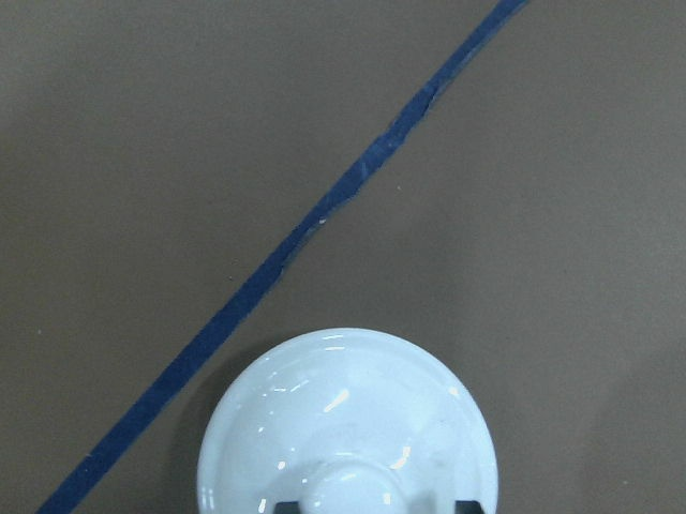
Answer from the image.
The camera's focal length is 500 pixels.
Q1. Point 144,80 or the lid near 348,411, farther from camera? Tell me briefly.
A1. Point 144,80 is the more distant one.

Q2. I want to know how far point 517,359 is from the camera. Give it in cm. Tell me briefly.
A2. Around 19.8 centimetres.

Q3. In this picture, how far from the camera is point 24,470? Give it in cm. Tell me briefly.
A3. Estimated at 18.8 centimetres.

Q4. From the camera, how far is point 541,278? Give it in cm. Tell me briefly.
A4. The camera is 20.2 centimetres from point 541,278.

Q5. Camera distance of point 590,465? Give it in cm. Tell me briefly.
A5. Depth: 19.5 centimetres.

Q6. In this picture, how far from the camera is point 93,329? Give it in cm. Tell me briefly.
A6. 19.4 centimetres or so.

